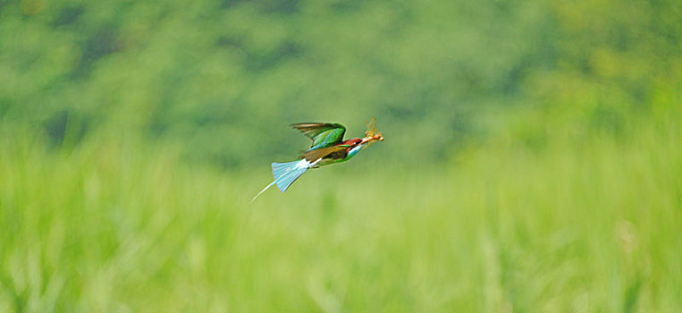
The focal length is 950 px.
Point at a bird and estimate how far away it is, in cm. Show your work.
Pixel: (321, 151)
Edges: (251, 199), (375, 120)
Size in the image = √((375 − 251)² + (199 − 120)²) = 147 px
True size ≈ 26.5 cm
Depth = focal length × true size / size in the image = 950 × 26.5 / 147 = 171.3 cm
